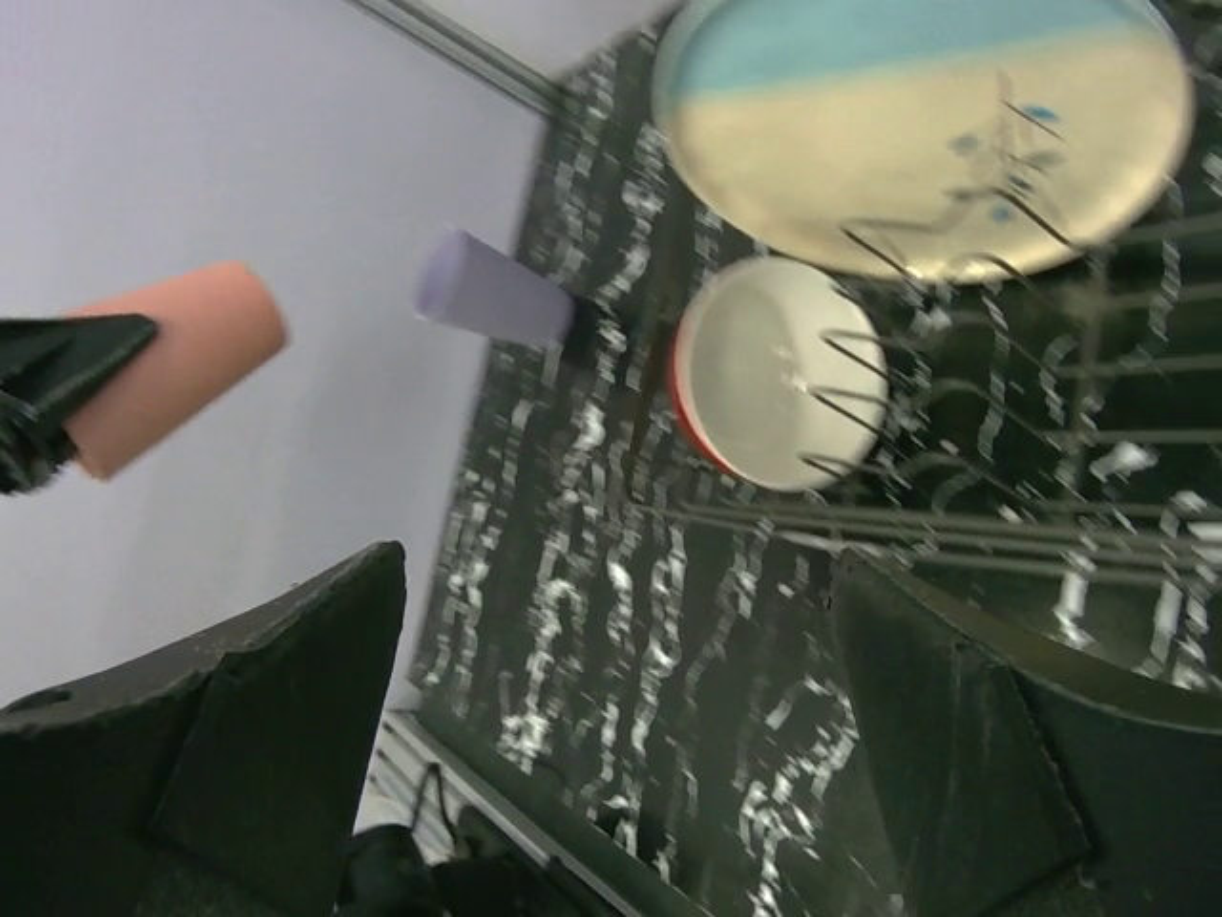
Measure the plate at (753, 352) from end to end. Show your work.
True size ≈ 11.6 cm
Edges: (743, 477), (818, 270)
Size in the image = √((818 − 743)² + (477 − 270)²) = 220 px
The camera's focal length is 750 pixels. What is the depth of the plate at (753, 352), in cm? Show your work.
Depth = focal length × true size ÷ size in the image = 750 × 11.6 ÷ 220 = 39.5 cm
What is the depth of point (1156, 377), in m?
0.320
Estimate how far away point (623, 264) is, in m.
0.663
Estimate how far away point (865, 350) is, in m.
0.393
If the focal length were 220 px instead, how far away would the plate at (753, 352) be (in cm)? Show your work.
Depth = focal length × true size ÷ size in the image = 220 × 11.6 ÷ 220 = 11.6 cm
